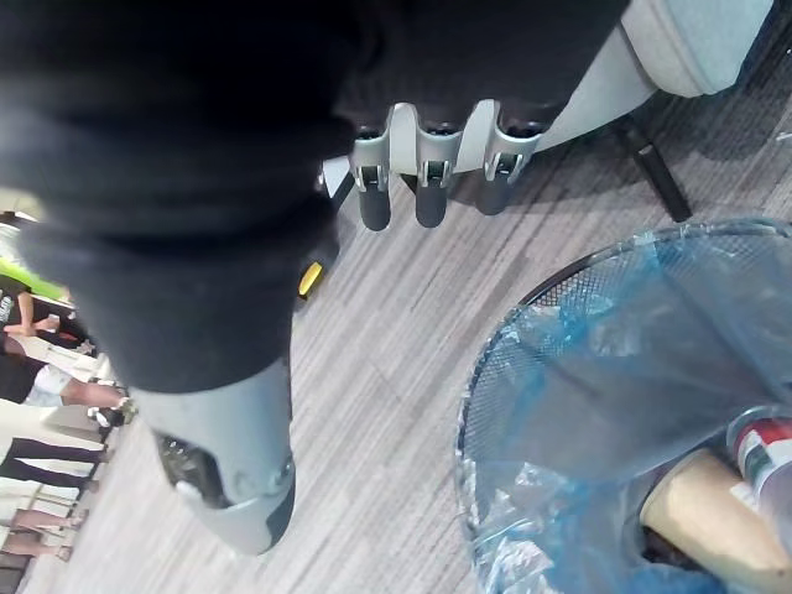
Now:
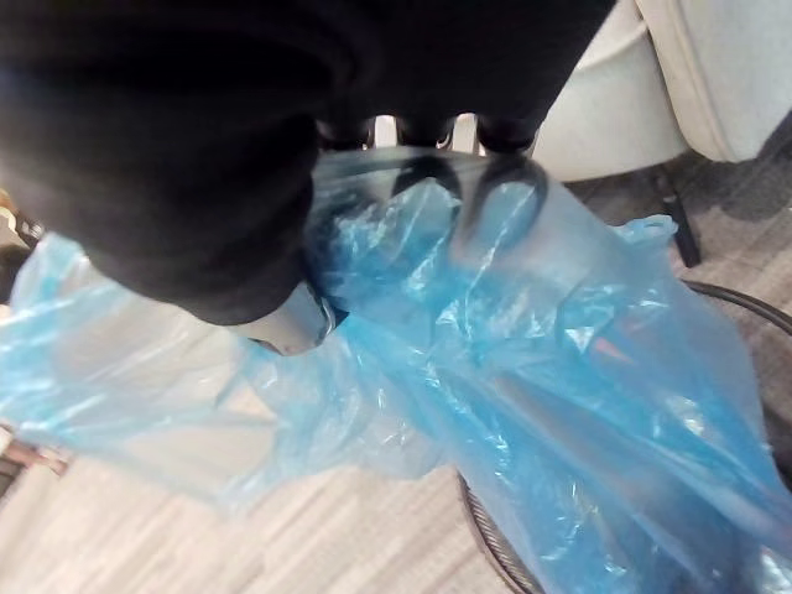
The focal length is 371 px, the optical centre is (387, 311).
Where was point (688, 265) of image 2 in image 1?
[678, 220]
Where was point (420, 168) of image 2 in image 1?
moved
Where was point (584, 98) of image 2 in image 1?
hidden
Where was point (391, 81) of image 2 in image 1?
on the gripper
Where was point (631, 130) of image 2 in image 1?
[589, 79]
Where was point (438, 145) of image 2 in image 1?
on the gripper
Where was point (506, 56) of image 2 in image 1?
on the gripper
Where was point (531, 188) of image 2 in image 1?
moved
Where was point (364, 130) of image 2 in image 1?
on the gripper
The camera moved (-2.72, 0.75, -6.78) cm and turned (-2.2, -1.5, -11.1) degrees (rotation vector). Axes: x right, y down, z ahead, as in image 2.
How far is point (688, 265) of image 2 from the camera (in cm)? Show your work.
Match in image 1: (678, 220)
Lens distortion: small
Corrected for the turn = (678, 220) rotated by (2.2, 1.5, 11.1) degrees = (710, 263)
Disparity in x = 710 - 688 = 22 px
Pixels from centre = 710 - 387 = 323 px
Depth = (focal length × move right - pixels from centre × move ahead) / disparity = (371 × (-2.72) - 323 × (-6.78)) / 22 = (-1009.12 - (-2189.94)) / 22 = 1180.82 / 22 = 53.7 cm
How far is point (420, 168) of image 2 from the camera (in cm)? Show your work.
Match in image 1: it moved, so can't triangulate
Estimated depth ≈ 9.1 cm
